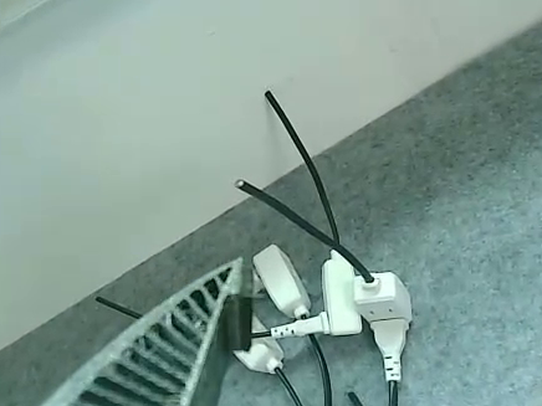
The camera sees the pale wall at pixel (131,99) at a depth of 15 in.
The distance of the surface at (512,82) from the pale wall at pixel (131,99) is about 12 in.
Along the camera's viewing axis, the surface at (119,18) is 13 in out.
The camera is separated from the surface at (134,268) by 20 in.
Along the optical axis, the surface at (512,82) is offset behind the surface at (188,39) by 4 in.
